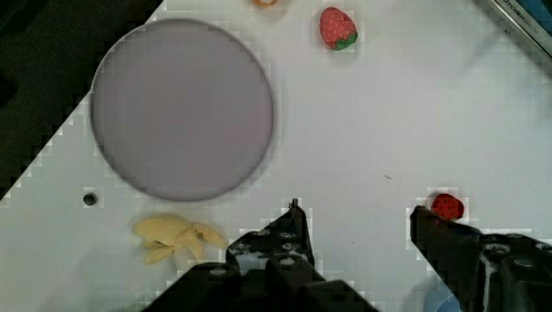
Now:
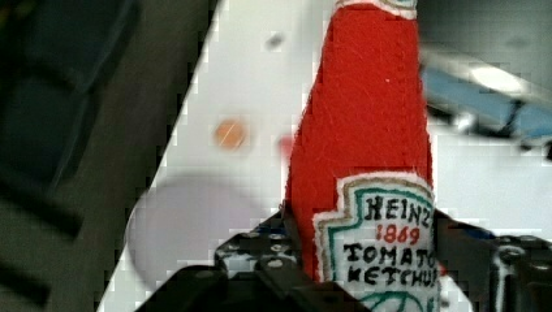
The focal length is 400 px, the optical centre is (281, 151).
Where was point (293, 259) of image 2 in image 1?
on the gripper
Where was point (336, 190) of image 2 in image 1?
out of view
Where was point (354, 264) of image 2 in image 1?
out of view
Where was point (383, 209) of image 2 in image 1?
out of view
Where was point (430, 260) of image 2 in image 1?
moved
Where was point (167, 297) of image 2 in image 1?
on the gripper
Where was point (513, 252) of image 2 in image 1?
on the gripper
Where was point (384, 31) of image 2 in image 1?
out of view
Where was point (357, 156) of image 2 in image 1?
out of view
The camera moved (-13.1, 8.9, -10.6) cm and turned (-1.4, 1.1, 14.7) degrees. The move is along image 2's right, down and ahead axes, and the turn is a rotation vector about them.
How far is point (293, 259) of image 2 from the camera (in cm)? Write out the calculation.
Same point in image 1: it moves with the camera, so can't triangulate
Estimated depth ≈ 11.4 cm
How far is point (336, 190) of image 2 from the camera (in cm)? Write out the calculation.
Same point in image 1: out of view, so can't triangulate
Estimated depth ≈ 13.8 cm
